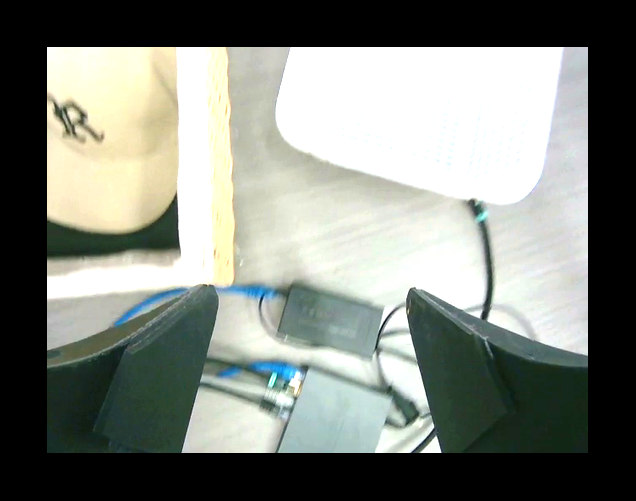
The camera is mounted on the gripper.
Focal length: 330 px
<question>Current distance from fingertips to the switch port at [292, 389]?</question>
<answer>The gap is 259 millimetres.</answer>
